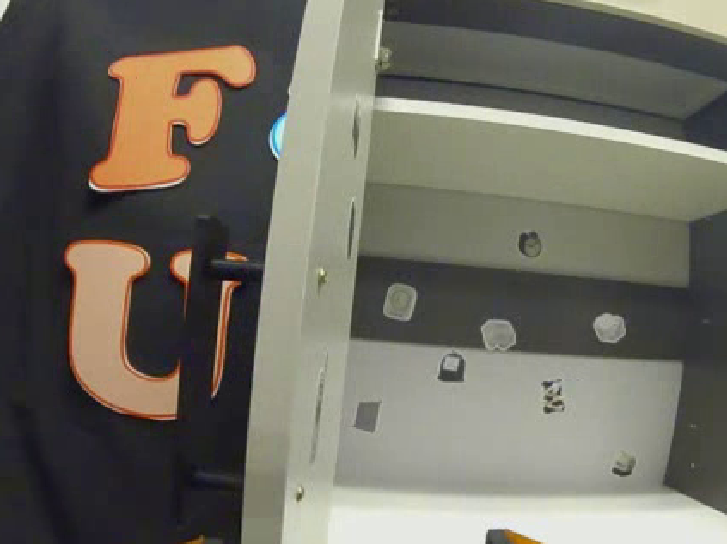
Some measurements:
- Am I right that the spot at pixel (x=19, y=67) is closer to the camera than the shoe cabinet at pixel (x=562, y=165), or not? Yes or no?
= No
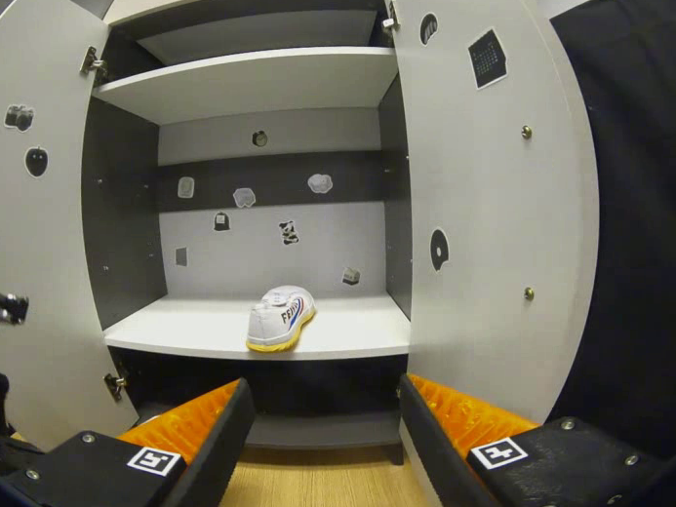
- Am I right that the cabinet at pixel (x=239, y=88) is closer to the camera than the spot at pixel (x=56, y=188), or not? Yes or no?
= No
